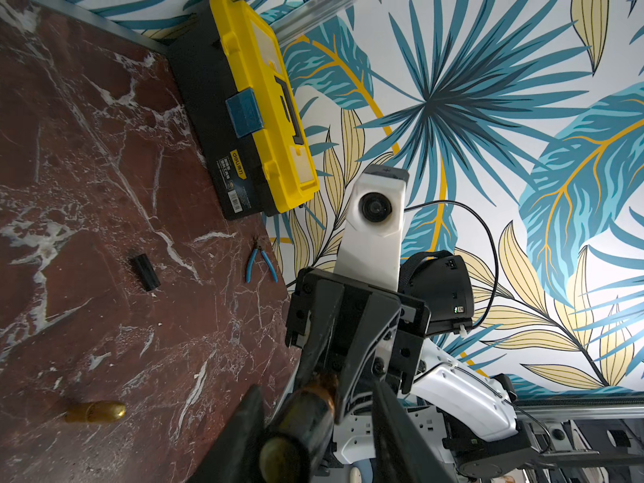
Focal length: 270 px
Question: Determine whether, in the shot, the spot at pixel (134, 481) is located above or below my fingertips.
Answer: below

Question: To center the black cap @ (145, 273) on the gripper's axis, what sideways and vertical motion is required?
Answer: left 24.1 cm and down 12.1 cm

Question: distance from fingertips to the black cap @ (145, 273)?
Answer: ~37.2 cm

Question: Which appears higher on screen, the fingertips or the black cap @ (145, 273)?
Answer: the black cap @ (145, 273)

